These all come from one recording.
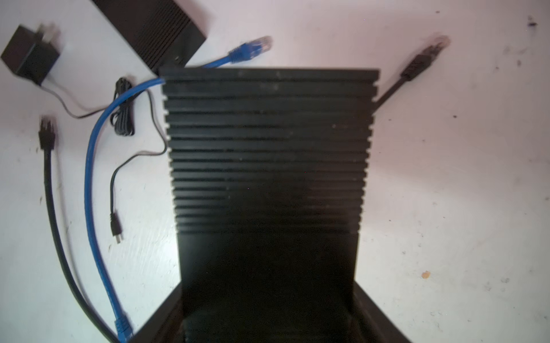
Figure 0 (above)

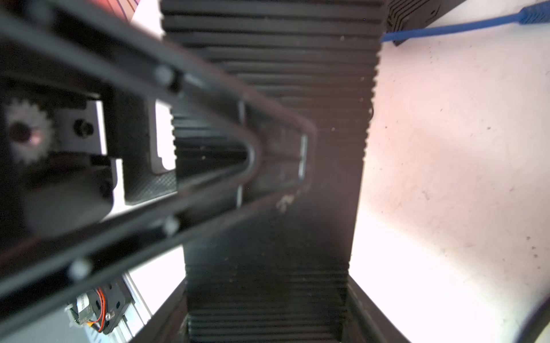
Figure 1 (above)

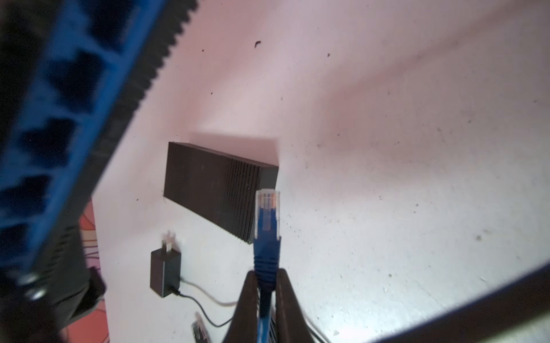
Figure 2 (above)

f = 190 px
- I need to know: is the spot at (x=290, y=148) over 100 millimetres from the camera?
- Yes.
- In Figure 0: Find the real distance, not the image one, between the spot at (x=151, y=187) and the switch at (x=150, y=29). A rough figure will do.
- Roughly 161 millimetres.
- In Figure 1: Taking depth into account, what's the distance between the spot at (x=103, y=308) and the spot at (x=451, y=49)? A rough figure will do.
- Roughly 521 millimetres.
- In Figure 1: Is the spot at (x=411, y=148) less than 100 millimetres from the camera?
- No.
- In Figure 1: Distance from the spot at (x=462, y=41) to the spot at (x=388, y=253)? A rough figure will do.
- Roughly 187 millimetres.
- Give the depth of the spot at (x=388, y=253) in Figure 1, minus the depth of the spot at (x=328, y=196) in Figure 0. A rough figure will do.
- 106 millimetres.
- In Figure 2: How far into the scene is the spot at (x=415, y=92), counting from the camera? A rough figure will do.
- Roughly 125 millimetres.
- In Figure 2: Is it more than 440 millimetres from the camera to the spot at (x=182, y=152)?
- No.
